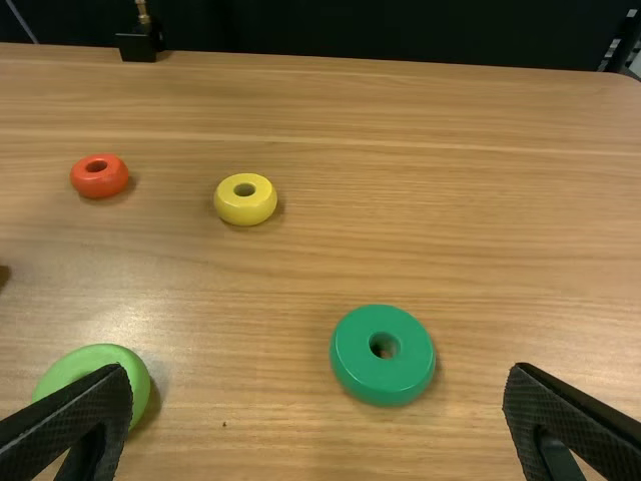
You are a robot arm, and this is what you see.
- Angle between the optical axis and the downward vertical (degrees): 45°
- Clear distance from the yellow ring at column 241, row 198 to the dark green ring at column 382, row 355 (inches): 4 inches
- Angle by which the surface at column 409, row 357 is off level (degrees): 1°
